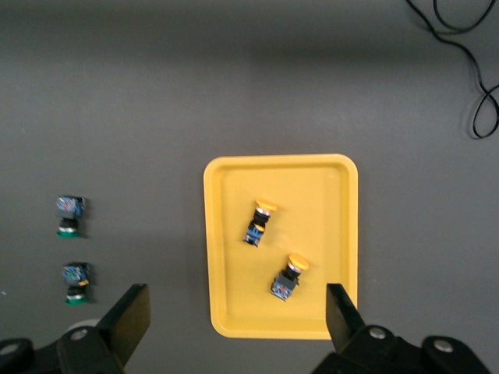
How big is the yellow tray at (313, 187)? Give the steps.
Physical size ≈ 33.1 cm
Edges: (281, 156), (281, 337)
Size in the image = 337 − 156 = 181 px
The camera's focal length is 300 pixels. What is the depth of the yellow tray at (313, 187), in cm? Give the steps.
Depth = focal length × physical size ÷ size in the image = 300 × 33.1 ÷ 181 = 54.9 cm
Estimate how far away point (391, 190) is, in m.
0.535
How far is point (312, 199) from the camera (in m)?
0.546
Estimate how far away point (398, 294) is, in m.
0.552
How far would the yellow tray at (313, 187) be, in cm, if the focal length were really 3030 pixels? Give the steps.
Depth = focal length × physical size ÷ size in the image = 3030 × 33.1 ÷ 181 = 554.1 cm
